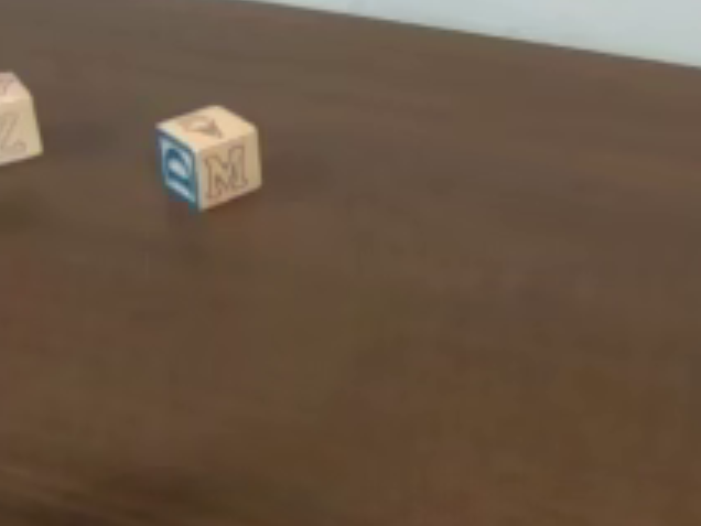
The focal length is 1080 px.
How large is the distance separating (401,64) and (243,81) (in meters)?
0.087

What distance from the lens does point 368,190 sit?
0.482 meters

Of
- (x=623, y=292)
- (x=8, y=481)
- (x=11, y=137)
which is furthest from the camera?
(x=11, y=137)

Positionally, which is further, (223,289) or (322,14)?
(322,14)

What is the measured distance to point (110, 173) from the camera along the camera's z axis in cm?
49.7

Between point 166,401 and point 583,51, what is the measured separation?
0.352 meters

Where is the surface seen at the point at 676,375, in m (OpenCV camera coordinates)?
(0.116, 0.040, 0.371)

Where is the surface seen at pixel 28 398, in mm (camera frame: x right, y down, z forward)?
(-101, 43, 374)

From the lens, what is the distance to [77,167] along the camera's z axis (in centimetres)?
50.3

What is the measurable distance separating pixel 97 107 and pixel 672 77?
30.4cm

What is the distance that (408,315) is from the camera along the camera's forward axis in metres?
0.404

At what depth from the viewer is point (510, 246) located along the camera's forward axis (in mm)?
441

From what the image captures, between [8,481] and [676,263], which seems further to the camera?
[676,263]

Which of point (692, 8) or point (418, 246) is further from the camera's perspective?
point (692, 8)

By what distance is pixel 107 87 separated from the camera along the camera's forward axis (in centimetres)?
57.2

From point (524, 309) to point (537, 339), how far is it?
19 millimetres

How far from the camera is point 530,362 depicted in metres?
0.380

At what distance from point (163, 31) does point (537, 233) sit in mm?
284

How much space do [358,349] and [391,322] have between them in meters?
0.019

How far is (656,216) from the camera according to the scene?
459 mm

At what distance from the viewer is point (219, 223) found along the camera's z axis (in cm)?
46.1

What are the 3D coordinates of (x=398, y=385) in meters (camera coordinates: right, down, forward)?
(0.018, 0.041, 0.372)

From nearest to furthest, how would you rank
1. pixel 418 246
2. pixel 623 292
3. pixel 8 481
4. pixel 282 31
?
1. pixel 8 481
2. pixel 623 292
3. pixel 418 246
4. pixel 282 31
